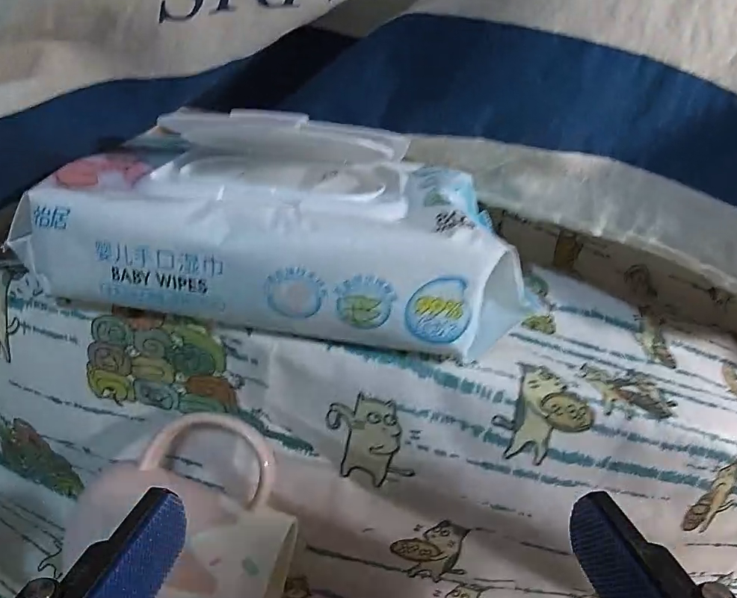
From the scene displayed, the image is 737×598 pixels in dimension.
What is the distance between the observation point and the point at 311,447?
0.193 m

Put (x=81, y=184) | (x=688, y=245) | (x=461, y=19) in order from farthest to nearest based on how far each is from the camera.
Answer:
1. (x=688, y=245)
2. (x=461, y=19)
3. (x=81, y=184)

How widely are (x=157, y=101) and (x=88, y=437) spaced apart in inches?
6.63

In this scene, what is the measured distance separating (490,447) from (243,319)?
0.367ft

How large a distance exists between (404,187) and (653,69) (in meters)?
0.143

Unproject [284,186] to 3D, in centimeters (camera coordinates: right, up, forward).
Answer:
(-3.2, 4.4, 17.2)

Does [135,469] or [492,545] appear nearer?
[135,469]

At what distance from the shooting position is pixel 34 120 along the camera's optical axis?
145mm

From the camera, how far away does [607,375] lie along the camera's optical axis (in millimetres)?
206

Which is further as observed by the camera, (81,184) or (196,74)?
(196,74)

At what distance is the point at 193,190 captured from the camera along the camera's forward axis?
16.2cm

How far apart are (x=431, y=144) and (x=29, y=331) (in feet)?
0.711

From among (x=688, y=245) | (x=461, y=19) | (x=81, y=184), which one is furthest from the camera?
(x=688, y=245)

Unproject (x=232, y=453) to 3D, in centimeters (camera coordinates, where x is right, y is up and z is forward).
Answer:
(-5.9, -6.6, 18.6)

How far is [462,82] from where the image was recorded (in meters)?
0.196

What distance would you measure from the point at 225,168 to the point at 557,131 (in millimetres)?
158

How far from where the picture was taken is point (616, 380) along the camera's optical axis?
0.203 m

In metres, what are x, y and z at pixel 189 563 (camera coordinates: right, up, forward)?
(-0.067, -0.096, 0.140)

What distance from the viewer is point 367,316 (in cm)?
15.9

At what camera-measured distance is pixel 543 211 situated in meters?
0.238

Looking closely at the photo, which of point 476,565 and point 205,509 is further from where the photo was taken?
point 476,565

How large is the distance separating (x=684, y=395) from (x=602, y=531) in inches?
6.81

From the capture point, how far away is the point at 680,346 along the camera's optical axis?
0.256 meters
